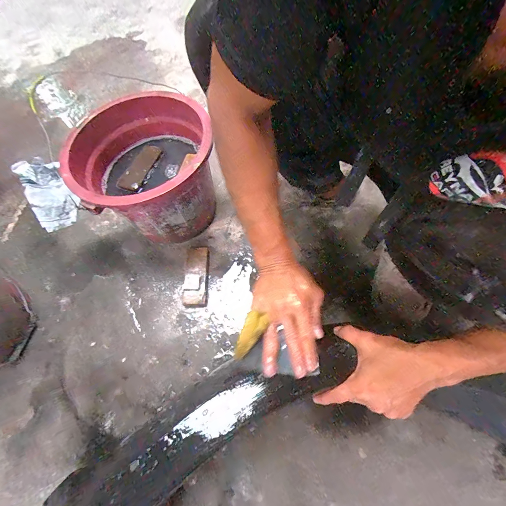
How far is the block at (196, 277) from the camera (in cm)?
58.4
